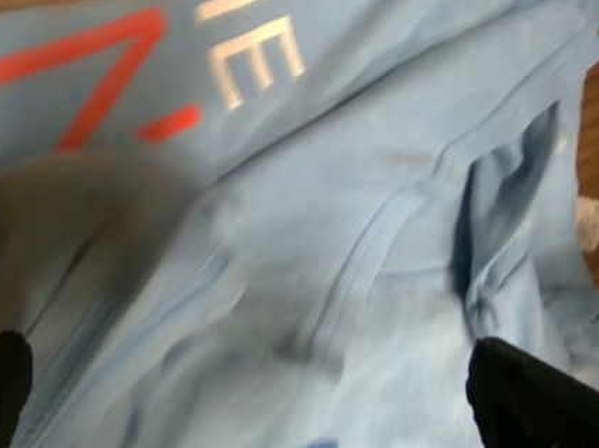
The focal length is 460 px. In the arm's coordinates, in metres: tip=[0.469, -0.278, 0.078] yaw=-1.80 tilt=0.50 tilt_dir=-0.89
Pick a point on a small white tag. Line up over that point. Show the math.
Small white tag: pixel (591, 207)
Going straight down, the gripper lands at: (188, 278)
Error right in the picture ≈ 0.210 m
Error up in the picture ≈ 0.019 m
Picture right, in the arm's axes = (cos(yaw), sin(yaw)) = (cos(-1.80), sin(-1.80)) = (-0.227, -0.974)
Picture up, in the arm's axes = (-sin(yaw), cos(yaw)) = (0.974, -0.227)
Move = error right × picture right + error up × picture up = 0.210 × (-0.227, -0.974) + 0.019 × (0.974, -0.227) = (-0.029, -0.209) m
New position = tip + move = (0.469, -0.278) + (-0.029, -0.209) = (0.440, -0.487) m
Length of the move = √((-0.029)² + (-0.209)²) = 0.211 m
Lined up already (within 0.02 m)? 0.211 ≥ 0.02, so no
